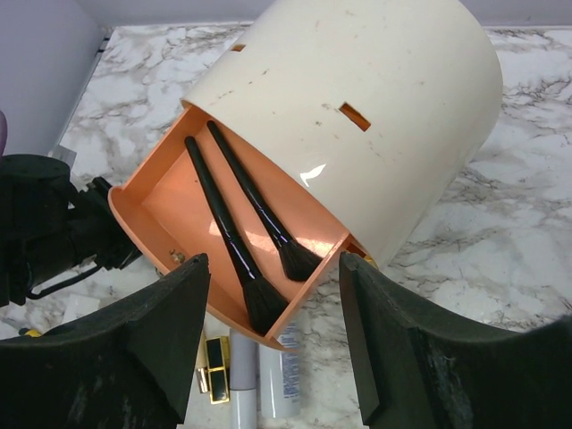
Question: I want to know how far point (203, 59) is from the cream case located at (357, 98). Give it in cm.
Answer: around 48.2 centimetres

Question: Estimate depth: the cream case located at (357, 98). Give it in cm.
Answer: around 22.4 centimetres

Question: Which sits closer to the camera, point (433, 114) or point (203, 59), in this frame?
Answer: point (433, 114)

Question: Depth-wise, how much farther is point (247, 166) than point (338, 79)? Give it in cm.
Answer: around 7.7 centimetres

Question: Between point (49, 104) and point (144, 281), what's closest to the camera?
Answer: point (144, 281)

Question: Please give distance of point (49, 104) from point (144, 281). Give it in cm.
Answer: around 44.4 centimetres

